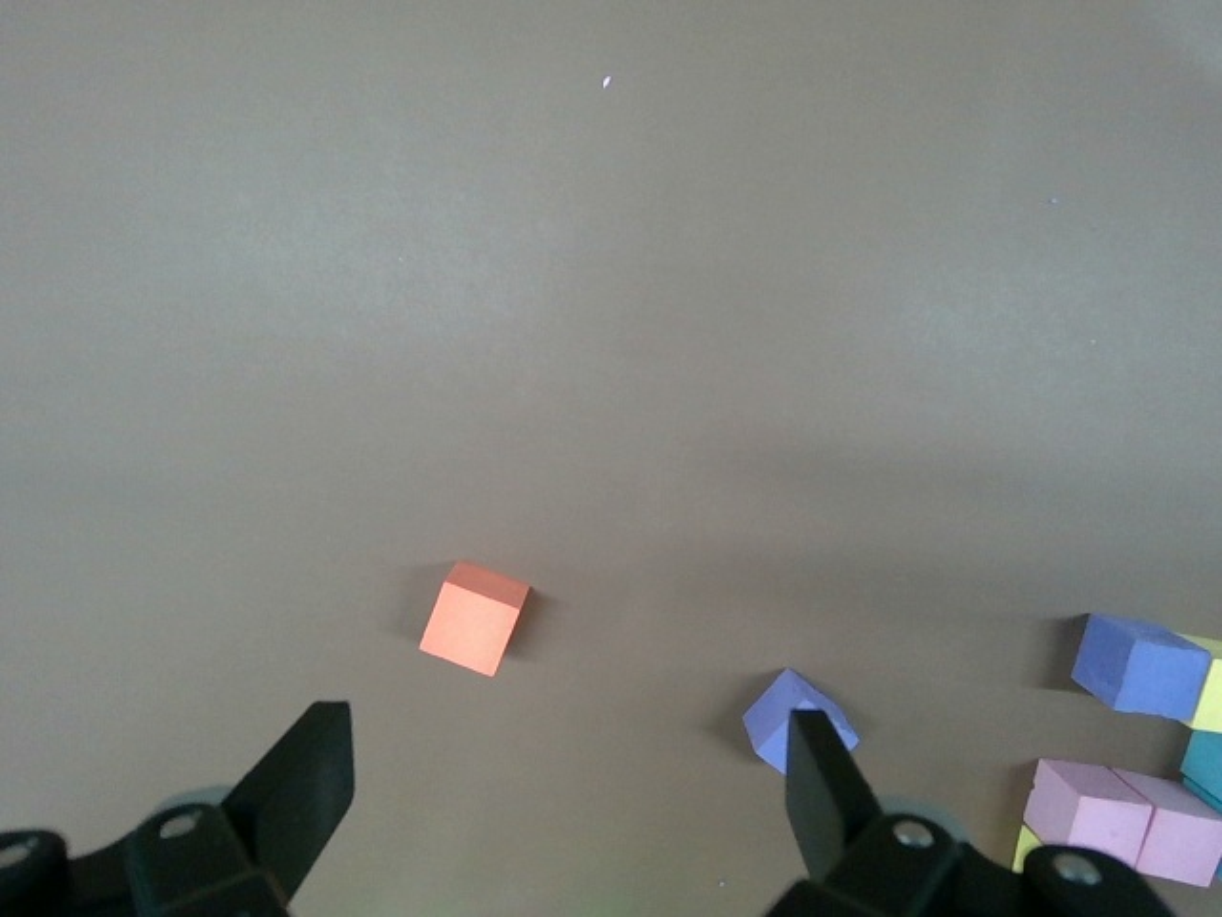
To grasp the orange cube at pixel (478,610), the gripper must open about 6.1 cm.
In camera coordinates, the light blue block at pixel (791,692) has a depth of 60.3 cm.
